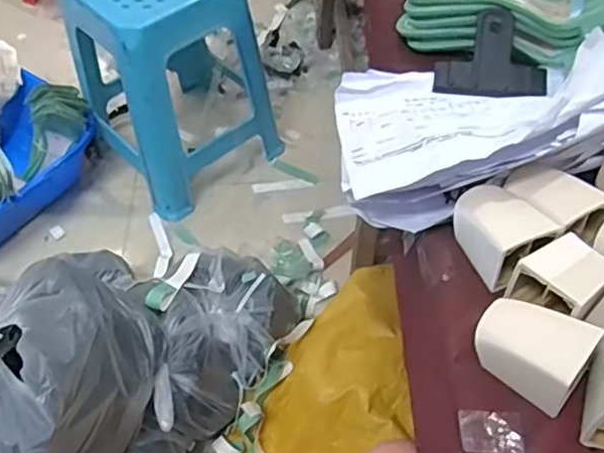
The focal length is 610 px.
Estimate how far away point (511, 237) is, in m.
0.502
